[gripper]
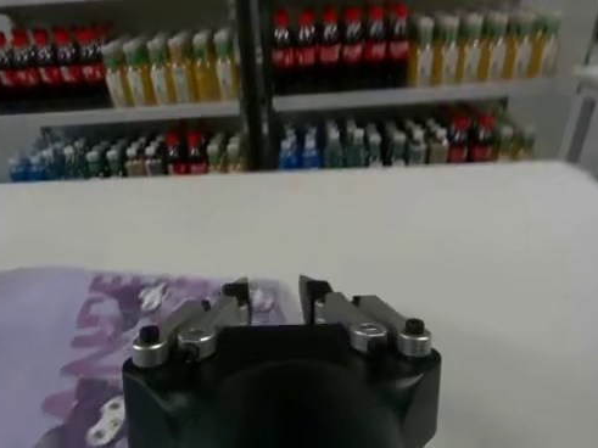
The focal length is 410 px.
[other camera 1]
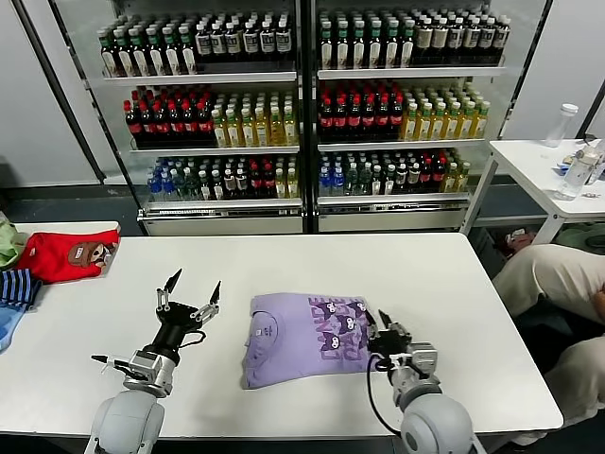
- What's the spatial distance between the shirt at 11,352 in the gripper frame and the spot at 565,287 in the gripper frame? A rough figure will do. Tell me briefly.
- It comes to 43cm.
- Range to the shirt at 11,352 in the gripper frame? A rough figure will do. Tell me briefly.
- It's about 29cm away.
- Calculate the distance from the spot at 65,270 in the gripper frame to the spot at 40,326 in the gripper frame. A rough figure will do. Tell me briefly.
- Around 8cm.
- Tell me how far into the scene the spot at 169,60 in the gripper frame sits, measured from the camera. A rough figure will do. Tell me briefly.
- I'd say 126cm.
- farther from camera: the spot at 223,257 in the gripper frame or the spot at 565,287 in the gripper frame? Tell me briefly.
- The spot at 223,257 in the gripper frame.
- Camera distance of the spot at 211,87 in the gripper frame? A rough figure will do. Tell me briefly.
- It's 130cm away.
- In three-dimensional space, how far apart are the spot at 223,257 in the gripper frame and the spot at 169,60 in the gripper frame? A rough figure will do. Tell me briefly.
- That's roughly 109cm.
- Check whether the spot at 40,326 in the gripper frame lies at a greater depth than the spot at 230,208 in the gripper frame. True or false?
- false
